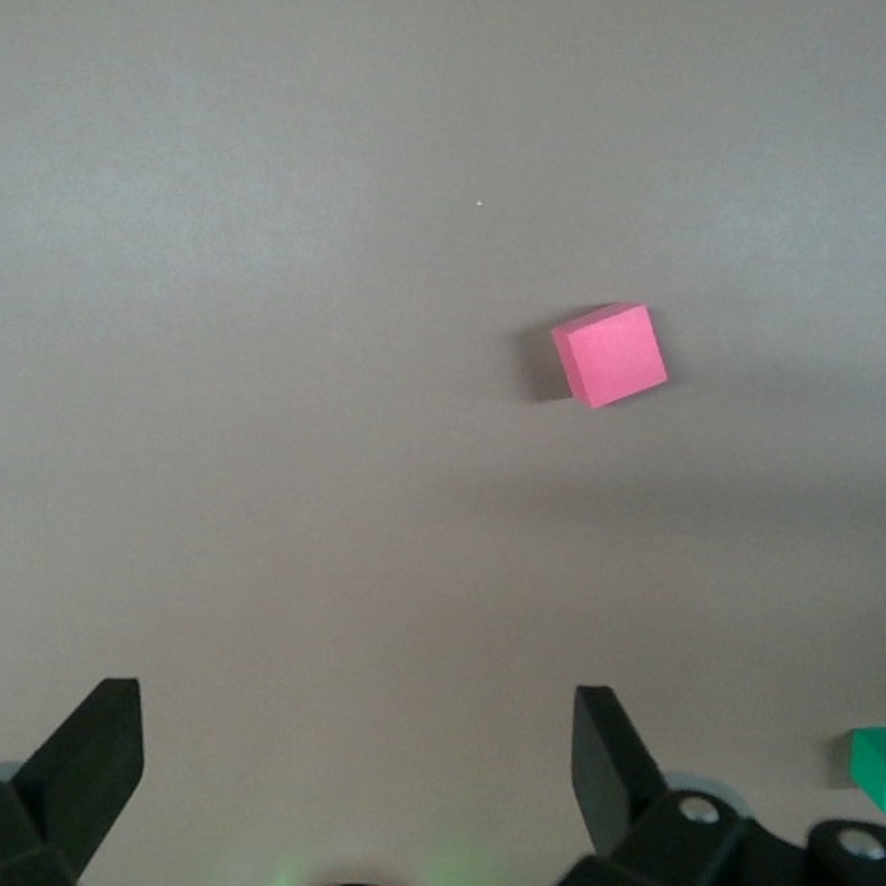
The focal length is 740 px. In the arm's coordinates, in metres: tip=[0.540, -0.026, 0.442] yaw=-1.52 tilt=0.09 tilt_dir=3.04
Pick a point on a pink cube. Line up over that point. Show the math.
Pink cube: pixel (608, 346)
Spot straight below the gripper: (399, 427)
Offset right in the picture ~ 0.153 m
Offset up in the picture ~ 0.066 m
Picture right, in the arm's axes = (cos(yaw), sin(yaw)) = (cos(-1.52), sin(-1.52)) = (0.051, -0.999)
Picture up, in the arm's axes = (-sin(yaw), cos(yaw)) = (0.999, 0.051)
Move = offset right * picture right + offset up * picture up = 0.153 * (0.051, -0.999) + 0.066 * (0.999, 0.051) = (0.074, -0.149) m
Goal = tip + move = (0.540, -0.026) + (0.074, -0.149) = (0.614, -0.175) m
Length of the move = sqrt(0.074**2 + (-0.149)**2) = 0.166 m
Lined up to begin with (within 0.02 m)? 0.166 >= 0.02, so no
